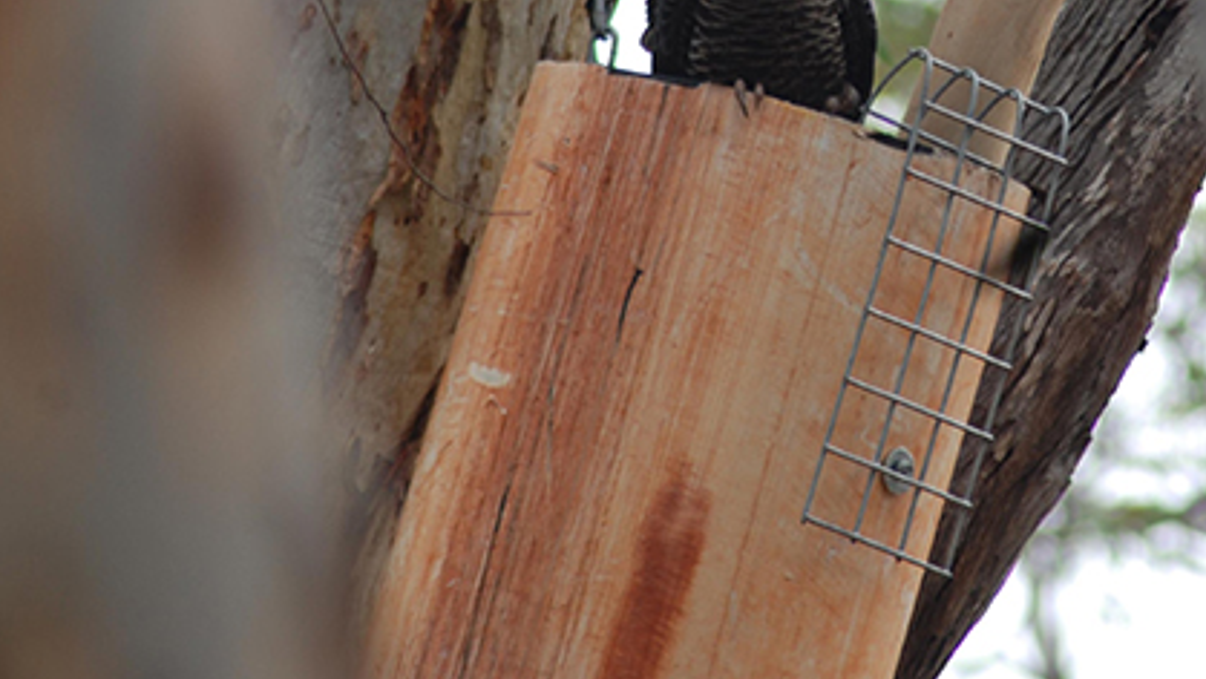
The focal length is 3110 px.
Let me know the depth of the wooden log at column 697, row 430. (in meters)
2.47 m

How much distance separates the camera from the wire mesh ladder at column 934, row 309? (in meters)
2.57 m

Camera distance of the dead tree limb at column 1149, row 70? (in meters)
3.06 m

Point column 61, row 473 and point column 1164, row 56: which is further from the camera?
point column 1164, row 56

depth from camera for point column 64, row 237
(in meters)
1.44 m

